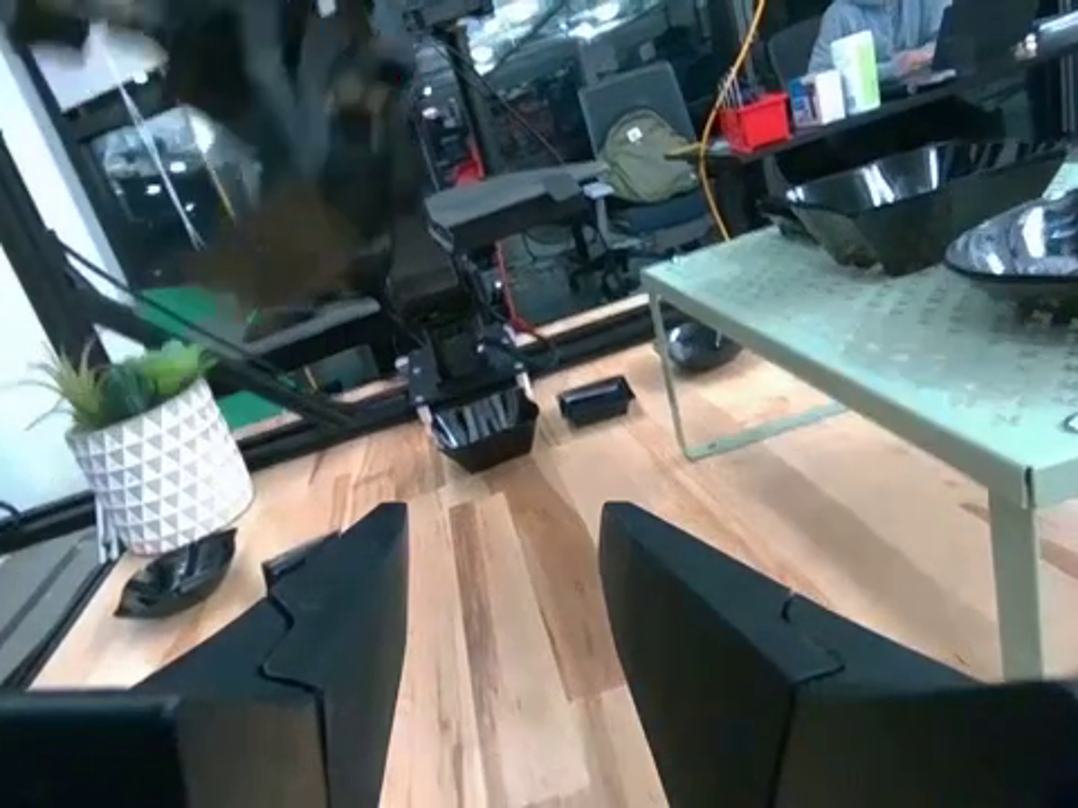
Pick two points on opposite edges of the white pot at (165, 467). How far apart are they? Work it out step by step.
Actual size ≈ 12.7 cm
Edge pixels: (97, 501), (235, 446)
Size in the image = √((235 − 97)² + (501 − 446)²) = 149 px
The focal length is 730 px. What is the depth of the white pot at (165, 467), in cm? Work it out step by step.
Depth = focal length × actual size ÷ size in the image = 730 × 12.7 ÷ 149 = 62.2 cm
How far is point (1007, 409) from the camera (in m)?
0.198
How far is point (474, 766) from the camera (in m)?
0.320
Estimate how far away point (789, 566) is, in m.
0.374
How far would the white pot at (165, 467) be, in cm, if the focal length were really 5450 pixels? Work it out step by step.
Depth = focal length × actual size ÷ size in the image = 5450 × 12.7 ÷ 149 = 464.5 cm
